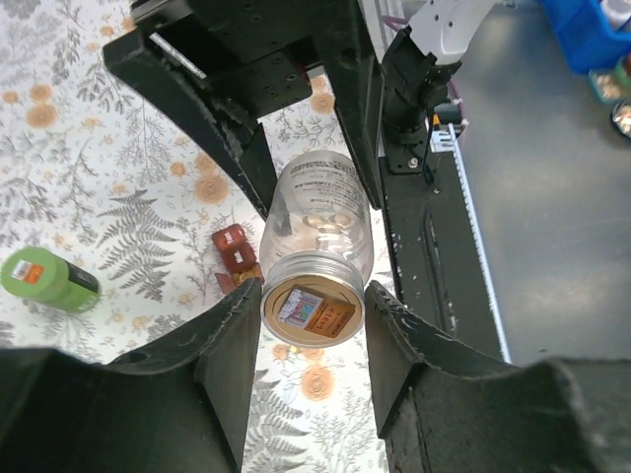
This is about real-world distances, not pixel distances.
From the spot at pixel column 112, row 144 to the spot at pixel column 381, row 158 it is 38.3 cm.
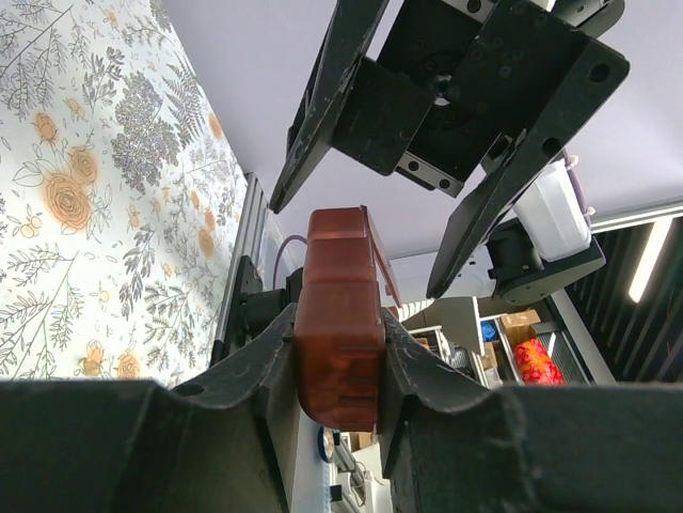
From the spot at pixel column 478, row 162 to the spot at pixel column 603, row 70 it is 7.1 cm.
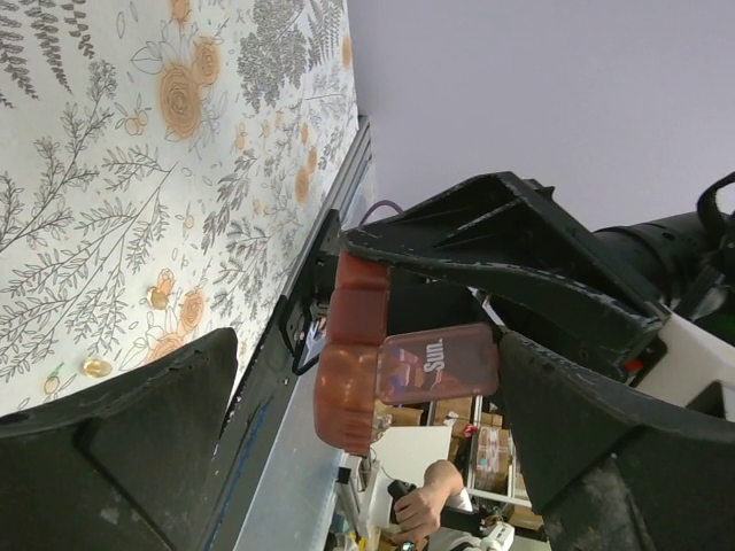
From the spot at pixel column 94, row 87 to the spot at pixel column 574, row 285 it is 23.7 cm.
